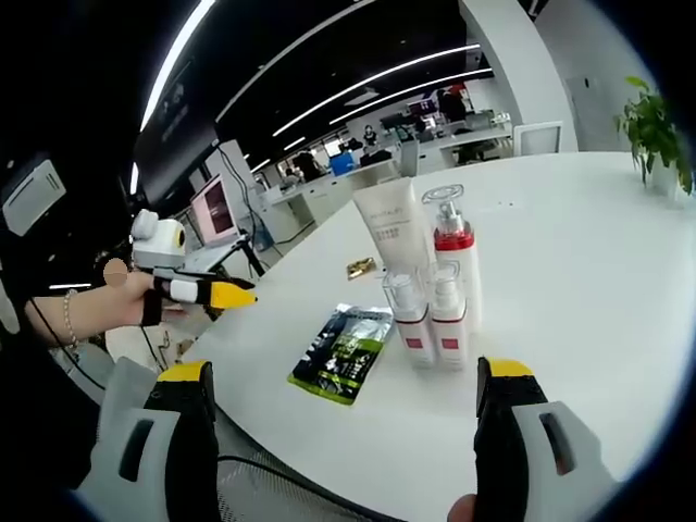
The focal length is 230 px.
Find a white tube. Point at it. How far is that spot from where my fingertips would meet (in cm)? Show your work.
Where the fingertips would meet: at (364, 355), depth ~ 12.8 cm
White tube: at (389, 209), depth ~ 20.3 cm
Forward = object depth - fingertip depth = 20.3 - 12.8 = 7.5 cm
Right of the fingertips ~ 3.0 cm
Down from the fingertips ~ -10.3 cm
Total distance = sqrt(forward**2 + right**2 + down**2) = sqrt(7.5**2 + 3.0**2 + (-10.3)**2) = 13.1 cm
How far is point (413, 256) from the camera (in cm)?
21.4
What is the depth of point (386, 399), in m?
0.208
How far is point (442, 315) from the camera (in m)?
0.169
